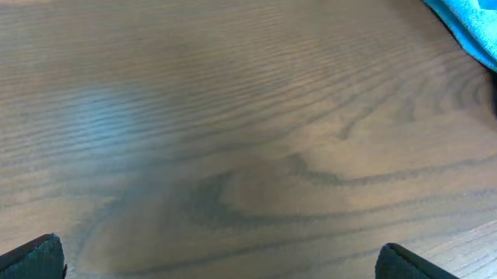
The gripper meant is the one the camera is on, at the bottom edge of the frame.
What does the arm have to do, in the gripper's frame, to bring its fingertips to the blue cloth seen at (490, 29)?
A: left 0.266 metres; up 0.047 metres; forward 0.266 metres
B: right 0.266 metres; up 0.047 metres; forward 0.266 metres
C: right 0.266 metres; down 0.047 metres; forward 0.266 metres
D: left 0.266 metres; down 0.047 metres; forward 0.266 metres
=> B
